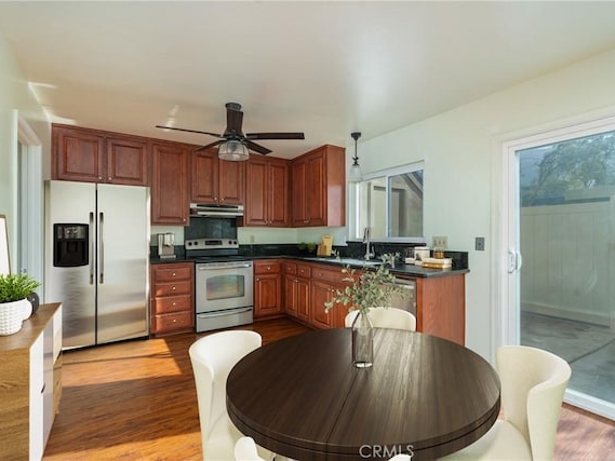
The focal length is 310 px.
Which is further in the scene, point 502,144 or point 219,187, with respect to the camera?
point 219,187

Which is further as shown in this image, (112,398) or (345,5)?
(112,398)

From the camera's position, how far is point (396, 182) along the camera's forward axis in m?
3.91

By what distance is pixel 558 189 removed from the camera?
8.10ft

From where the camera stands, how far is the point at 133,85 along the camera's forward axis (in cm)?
247

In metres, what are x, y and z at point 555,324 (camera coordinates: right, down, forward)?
(1.93, 0.74, 2.53)

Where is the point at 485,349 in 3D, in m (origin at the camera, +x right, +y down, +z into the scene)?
(1.55, 1.04, 2.79)

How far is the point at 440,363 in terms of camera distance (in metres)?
1.31

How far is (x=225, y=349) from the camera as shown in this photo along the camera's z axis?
151 cm

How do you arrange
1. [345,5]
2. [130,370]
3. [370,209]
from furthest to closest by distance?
[370,209]
[130,370]
[345,5]

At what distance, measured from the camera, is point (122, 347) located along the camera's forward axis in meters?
3.35

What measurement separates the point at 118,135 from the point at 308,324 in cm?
333

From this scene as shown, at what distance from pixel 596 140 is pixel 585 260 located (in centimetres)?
85

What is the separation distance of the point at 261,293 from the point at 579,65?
3901 mm

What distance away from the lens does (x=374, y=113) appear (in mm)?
3162

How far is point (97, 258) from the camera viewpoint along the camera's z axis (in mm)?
3252

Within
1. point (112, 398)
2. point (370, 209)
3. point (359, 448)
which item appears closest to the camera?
point (359, 448)

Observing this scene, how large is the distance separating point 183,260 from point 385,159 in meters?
2.77

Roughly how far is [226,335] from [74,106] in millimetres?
2793

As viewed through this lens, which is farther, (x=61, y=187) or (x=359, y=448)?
(x=61, y=187)

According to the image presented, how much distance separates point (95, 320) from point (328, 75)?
3.34 m

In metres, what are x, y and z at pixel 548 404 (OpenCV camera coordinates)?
(0.78, 0.57, 1.05)

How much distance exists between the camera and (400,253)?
357cm
